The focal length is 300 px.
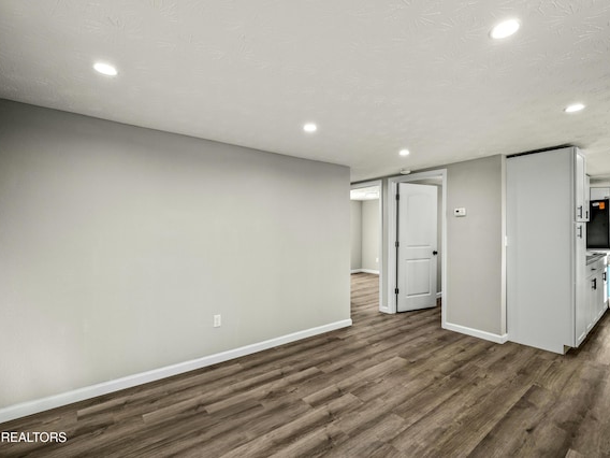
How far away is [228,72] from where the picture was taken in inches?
72.1

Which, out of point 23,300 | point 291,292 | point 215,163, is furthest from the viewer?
point 291,292

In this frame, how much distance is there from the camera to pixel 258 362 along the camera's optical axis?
3222mm

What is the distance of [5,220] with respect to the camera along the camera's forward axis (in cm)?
228

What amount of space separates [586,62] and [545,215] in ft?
7.69

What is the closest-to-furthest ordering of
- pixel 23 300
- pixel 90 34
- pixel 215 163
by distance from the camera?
1. pixel 90 34
2. pixel 23 300
3. pixel 215 163

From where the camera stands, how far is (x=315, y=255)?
4084 mm

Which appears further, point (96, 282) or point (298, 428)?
point (96, 282)

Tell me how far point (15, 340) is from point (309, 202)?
3055 millimetres

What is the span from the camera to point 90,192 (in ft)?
8.53

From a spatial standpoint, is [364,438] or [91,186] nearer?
[364,438]

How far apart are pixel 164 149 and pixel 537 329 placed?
463 centimetres

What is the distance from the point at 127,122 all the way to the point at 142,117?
0.22 meters

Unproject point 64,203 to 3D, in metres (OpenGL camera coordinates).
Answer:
(-1.94, 0.21, -2.49)

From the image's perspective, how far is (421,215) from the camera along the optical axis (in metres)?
5.20

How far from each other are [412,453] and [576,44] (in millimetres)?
2478

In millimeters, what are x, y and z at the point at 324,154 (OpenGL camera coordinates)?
(254, 938, -3741)

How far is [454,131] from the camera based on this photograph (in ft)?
9.22

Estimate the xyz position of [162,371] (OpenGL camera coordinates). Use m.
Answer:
(-1.36, -1.36, -2.91)

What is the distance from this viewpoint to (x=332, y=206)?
14.0 feet

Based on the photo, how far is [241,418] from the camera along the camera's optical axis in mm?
2282

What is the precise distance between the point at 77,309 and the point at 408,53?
305 cm
